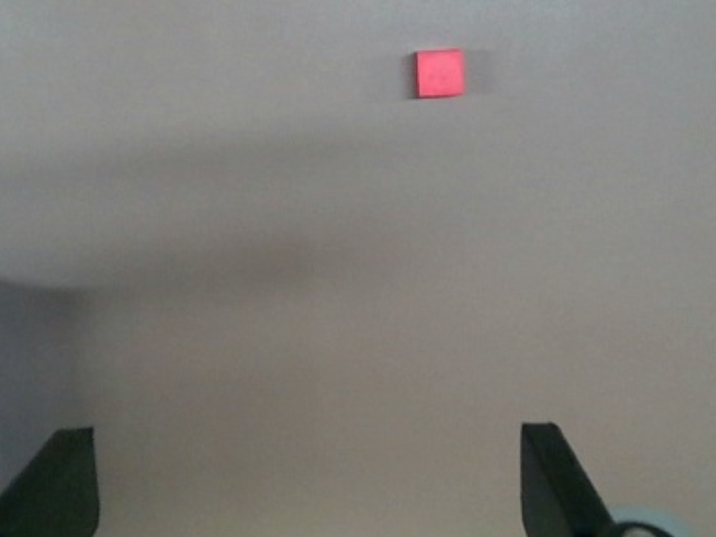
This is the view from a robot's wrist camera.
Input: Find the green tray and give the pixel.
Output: No green tray in this image.
